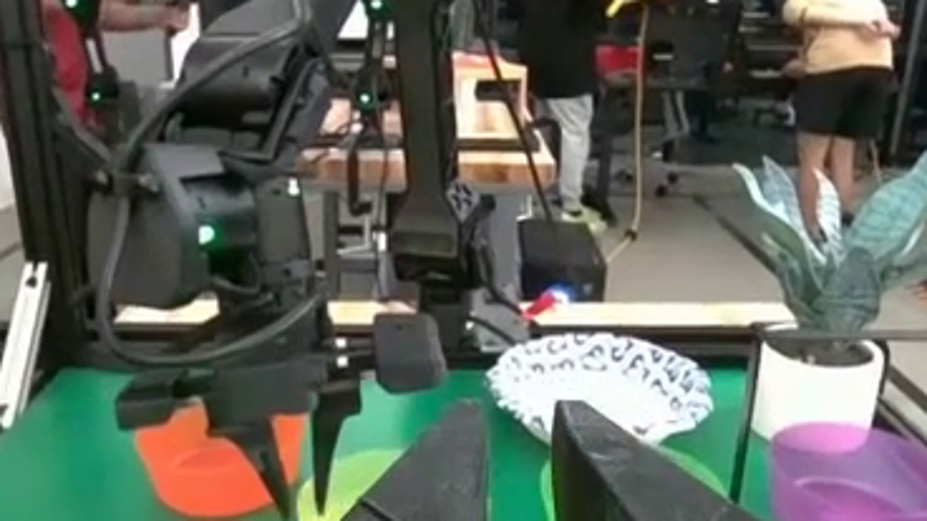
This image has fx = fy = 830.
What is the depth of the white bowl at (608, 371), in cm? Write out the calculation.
Physical size: about 16.4 cm
Edges: (489, 387), (709, 387)
Size in pixels = 709 - 489 = 220 px
Depth = focal length * physical size / size in pixels = 830 * 16.4 / 220 = 61.9 cm
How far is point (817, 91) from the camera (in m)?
2.726
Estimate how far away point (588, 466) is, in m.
0.088
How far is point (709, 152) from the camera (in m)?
3.378
